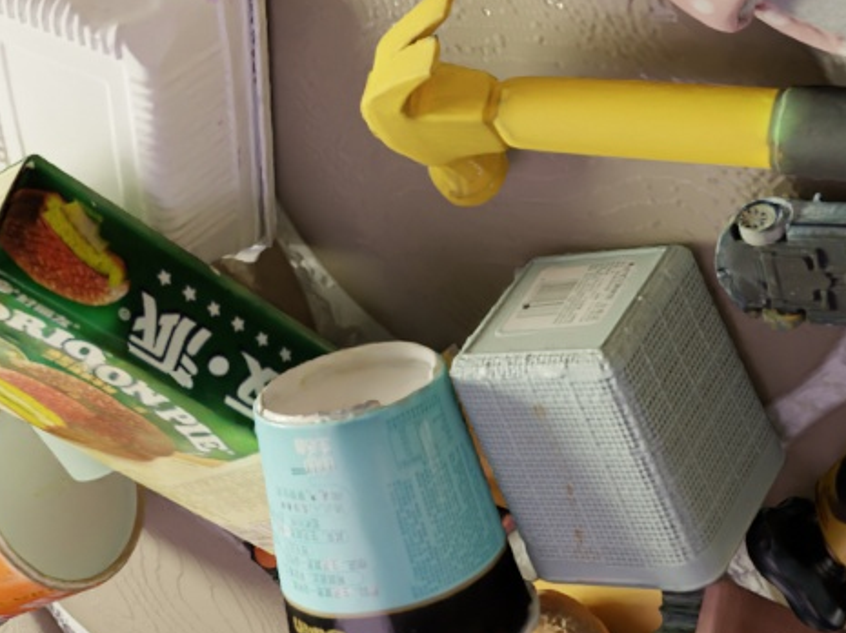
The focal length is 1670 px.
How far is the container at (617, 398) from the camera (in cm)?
66.7
